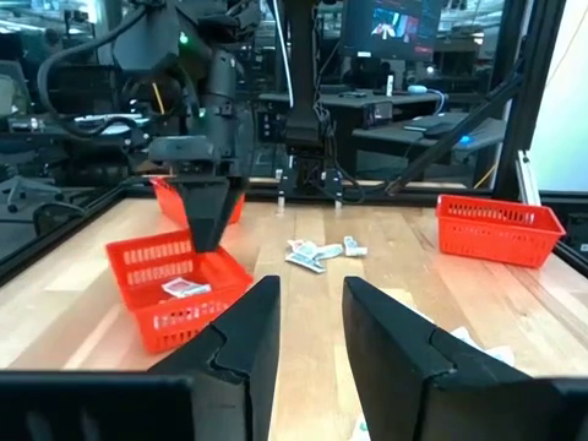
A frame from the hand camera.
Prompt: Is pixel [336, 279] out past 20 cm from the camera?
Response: Yes.

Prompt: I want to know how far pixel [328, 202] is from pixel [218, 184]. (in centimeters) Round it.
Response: About 41 cm.

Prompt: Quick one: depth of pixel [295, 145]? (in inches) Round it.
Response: About 28 in.

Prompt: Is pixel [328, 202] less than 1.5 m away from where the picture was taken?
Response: Yes.

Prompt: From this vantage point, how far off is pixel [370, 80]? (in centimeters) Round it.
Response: About 150 cm.

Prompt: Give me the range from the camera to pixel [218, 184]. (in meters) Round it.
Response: About 0.37 m.

